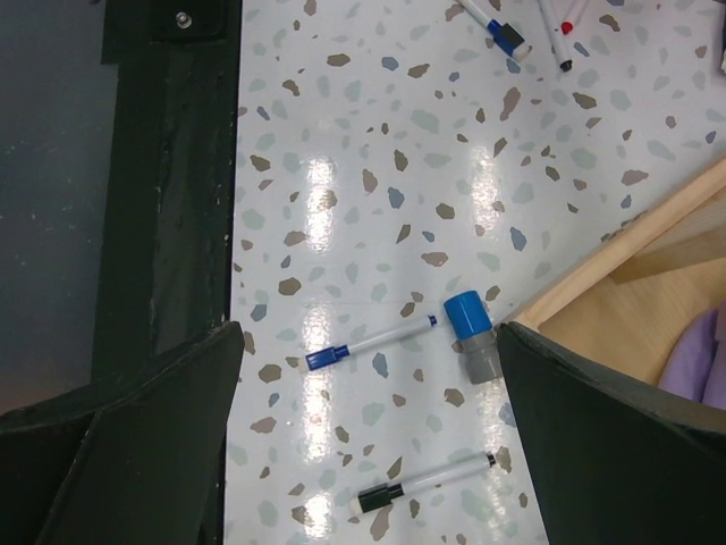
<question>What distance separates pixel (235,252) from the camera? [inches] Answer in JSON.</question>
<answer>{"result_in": 14.7}</answer>
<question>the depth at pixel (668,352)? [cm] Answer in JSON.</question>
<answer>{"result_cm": 32.3}</answer>
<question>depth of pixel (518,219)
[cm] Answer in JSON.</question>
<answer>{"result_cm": 35.4}</answer>
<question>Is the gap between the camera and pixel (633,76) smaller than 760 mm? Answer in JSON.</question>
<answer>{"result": true}</answer>
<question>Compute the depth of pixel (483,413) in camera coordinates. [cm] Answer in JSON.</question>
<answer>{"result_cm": 33.6}</answer>
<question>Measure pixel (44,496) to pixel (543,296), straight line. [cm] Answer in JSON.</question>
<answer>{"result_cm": 28.0}</answer>
